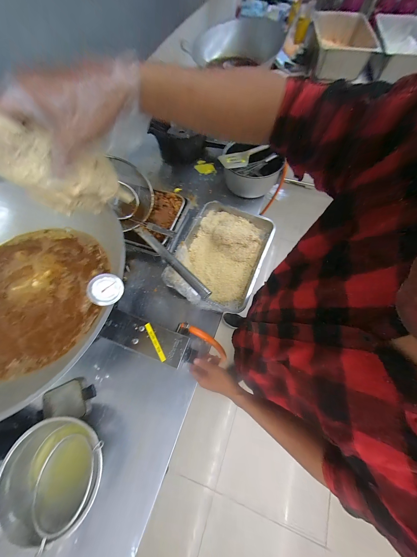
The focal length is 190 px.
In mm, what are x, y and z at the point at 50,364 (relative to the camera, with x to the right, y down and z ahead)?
(-313, 171, 379)

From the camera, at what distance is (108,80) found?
7.46 inches

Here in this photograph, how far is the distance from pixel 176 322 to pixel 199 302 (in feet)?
0.389

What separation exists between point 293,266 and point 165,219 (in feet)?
1.827

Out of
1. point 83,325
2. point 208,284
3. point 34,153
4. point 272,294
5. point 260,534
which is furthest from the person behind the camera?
point 260,534

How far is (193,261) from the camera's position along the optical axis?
69.5 centimetres

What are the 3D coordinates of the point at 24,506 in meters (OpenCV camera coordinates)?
(-0.403, 0.499, 0.420)

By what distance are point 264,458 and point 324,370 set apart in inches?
58.75

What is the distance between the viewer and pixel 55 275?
460mm

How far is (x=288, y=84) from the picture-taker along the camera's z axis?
25.1 centimetres

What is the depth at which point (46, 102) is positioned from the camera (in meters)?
0.180

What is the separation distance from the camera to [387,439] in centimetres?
16.7

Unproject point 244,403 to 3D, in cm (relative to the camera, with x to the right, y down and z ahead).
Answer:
(8.5, 29.4, 45.1)

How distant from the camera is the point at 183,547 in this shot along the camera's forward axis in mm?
1325

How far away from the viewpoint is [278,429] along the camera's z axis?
1.322ft

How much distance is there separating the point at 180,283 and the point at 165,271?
6.9 centimetres

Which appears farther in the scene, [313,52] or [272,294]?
[313,52]

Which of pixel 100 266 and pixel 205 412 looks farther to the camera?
pixel 205 412

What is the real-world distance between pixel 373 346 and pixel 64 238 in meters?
0.648

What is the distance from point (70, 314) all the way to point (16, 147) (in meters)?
0.334

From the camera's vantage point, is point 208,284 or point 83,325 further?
point 208,284

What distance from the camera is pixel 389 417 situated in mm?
164

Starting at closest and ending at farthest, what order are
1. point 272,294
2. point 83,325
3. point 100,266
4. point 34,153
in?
1. point 34,153
2. point 272,294
3. point 83,325
4. point 100,266
